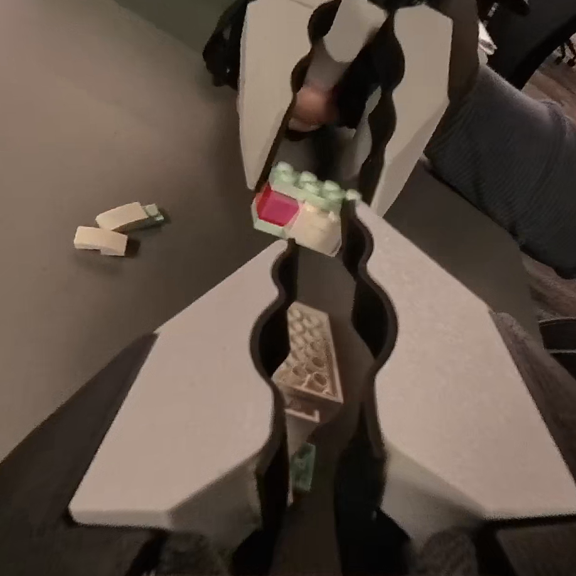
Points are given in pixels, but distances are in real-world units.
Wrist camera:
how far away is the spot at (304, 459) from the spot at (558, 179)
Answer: Approximately 10.7 inches
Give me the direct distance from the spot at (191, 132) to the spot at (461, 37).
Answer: Approximately 5.1 inches
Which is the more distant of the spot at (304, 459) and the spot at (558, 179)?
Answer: The spot at (558, 179)
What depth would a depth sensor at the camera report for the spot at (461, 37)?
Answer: Approximately 7.5 inches
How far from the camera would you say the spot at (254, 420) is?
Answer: Approximately 3.0 inches
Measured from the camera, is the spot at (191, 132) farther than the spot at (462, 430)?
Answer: Yes
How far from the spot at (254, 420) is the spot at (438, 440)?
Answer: Approximately 1.1 inches
